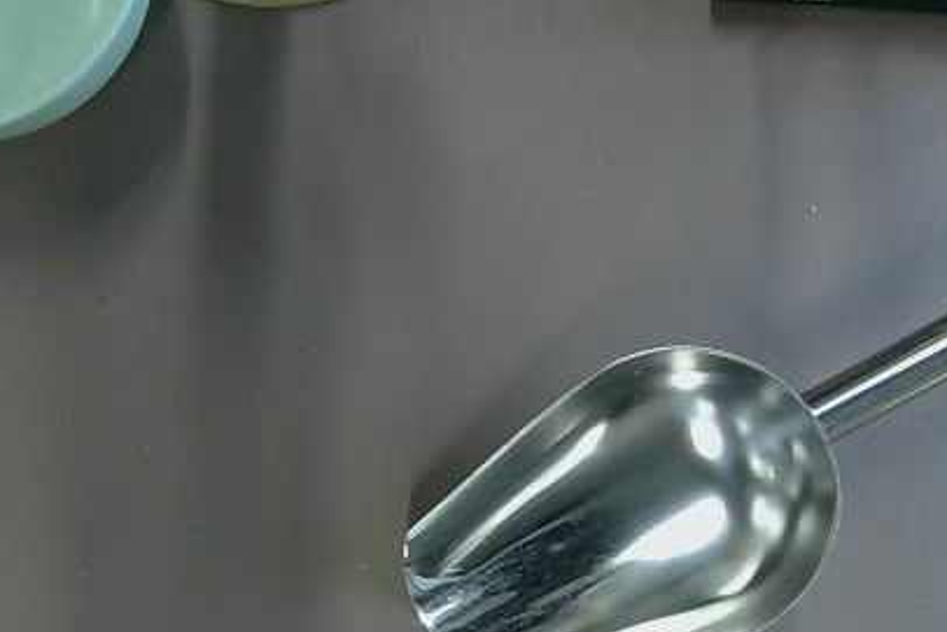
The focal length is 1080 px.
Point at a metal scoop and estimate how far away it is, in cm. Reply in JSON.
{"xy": [654, 521], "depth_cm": 35.3}
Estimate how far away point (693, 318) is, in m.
0.382
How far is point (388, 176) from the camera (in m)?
0.381
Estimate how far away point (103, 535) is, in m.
0.378
